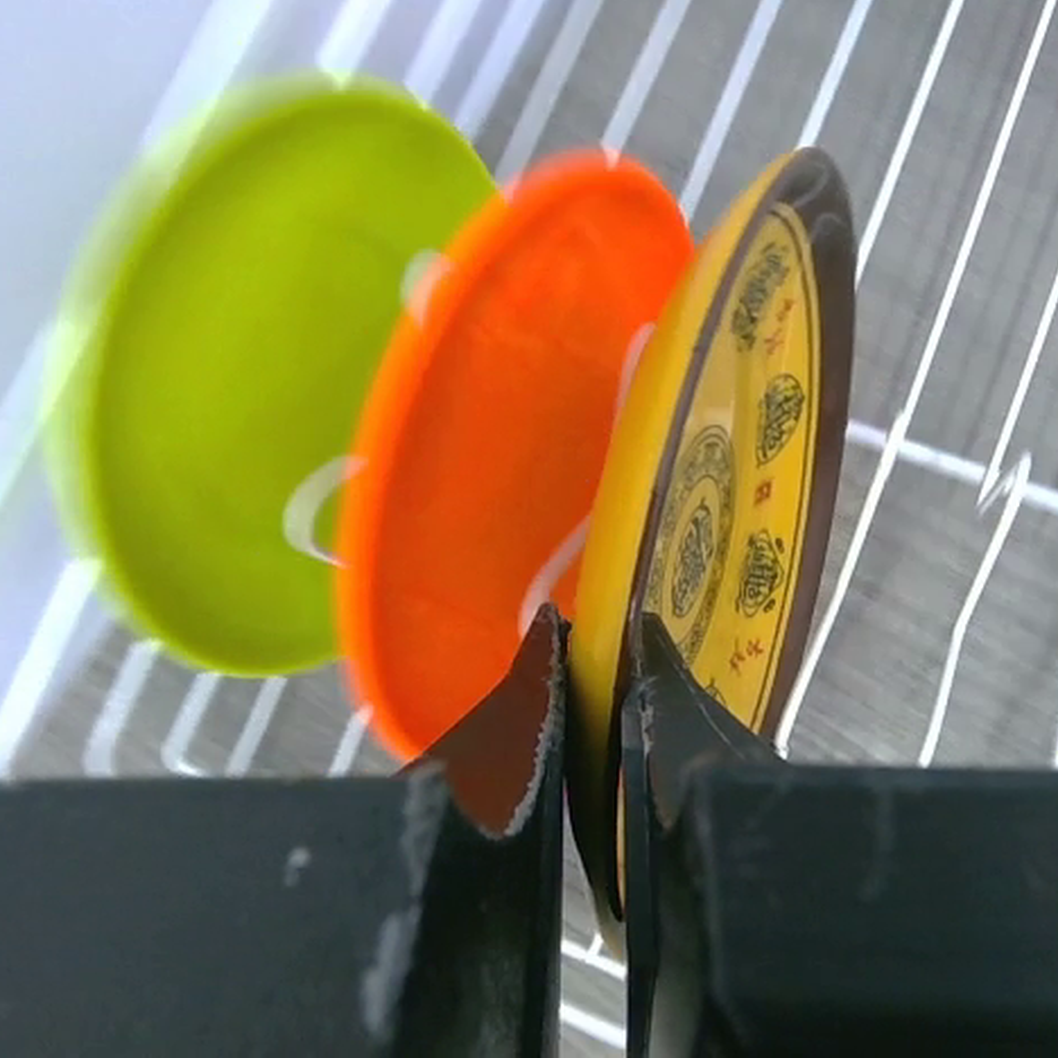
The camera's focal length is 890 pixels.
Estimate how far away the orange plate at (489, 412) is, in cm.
18.2
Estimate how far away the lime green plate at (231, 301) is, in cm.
19.0
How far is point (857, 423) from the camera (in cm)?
29.1
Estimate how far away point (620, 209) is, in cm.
19.8
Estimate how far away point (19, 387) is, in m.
0.250
